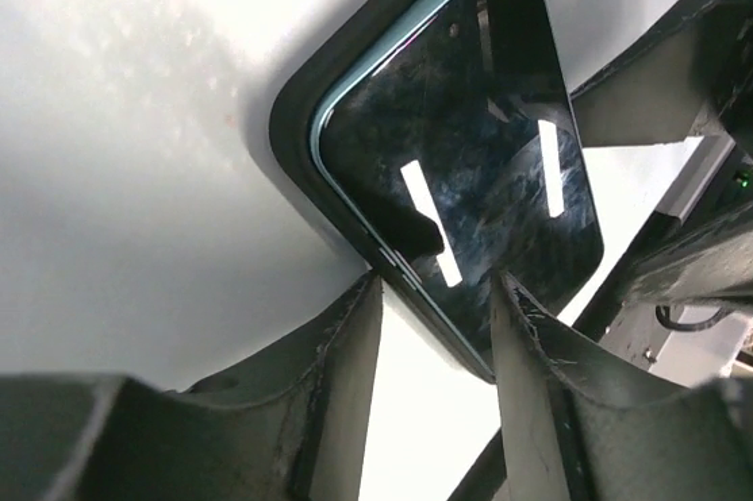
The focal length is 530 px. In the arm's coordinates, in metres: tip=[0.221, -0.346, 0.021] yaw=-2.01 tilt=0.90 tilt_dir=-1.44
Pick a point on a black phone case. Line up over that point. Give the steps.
Black phone case: at (295, 104)
Where the gripper would land: (430, 282)
Offset right in the picture ~ -0.033 m
Offset up in the picture ~ 0.055 m
Picture right, in the arm's axes = (cos(yaw), sin(yaw)) = (cos(-2.01), sin(-2.01)) = (-0.425, -0.905)
Picture up, in the arm's axes = (-sin(yaw), cos(yaw)) = (0.905, -0.425)
Move = offset right * picture right + offset up * picture up = -0.033 * (-0.425, -0.905) + 0.055 * (0.905, -0.425) = (0.064, 0.006) m
Target = tip + move = (0.221, -0.346) + (0.064, 0.006) = (0.285, -0.340) m
Distance to move = sqrt(0.064**2 + 0.006**2) = 0.064 m
Already lined up (within 0.02 m)? 0.064 >= 0.02, so no
